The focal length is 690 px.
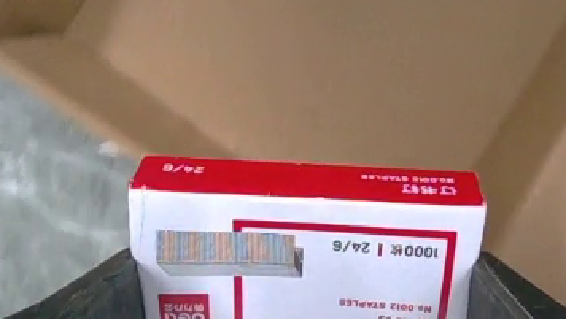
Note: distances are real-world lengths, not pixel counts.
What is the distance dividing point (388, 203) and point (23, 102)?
0.730 feet

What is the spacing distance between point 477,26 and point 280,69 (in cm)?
8.5

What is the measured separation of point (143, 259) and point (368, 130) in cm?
17.0

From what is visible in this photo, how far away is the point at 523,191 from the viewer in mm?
232

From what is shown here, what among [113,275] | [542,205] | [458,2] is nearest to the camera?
[113,275]

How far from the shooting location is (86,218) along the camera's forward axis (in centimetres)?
30.6

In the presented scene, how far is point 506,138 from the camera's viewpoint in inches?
10.73

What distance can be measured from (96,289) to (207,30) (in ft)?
0.636

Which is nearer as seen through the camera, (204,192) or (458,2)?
(204,192)

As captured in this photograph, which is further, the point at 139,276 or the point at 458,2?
the point at 458,2

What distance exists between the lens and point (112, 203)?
304 mm

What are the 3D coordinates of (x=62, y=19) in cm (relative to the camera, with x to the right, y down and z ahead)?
(-8.9, -5.7, 29.1)

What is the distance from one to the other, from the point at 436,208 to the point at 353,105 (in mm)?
166

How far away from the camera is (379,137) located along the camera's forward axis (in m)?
0.291

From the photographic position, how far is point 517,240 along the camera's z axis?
231 millimetres

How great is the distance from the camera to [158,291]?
0.456 feet

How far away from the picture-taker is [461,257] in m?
0.132

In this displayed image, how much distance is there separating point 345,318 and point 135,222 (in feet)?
0.150

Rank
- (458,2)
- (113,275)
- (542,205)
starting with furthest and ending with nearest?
(458,2) > (542,205) > (113,275)

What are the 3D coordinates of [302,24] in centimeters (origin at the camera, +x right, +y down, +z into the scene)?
(0.9, -5.7, 29.2)

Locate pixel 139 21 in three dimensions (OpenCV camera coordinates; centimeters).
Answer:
(-6.0, -5.8, 29.8)

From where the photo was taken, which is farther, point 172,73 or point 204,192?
point 172,73

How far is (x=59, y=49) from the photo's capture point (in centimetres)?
27.8
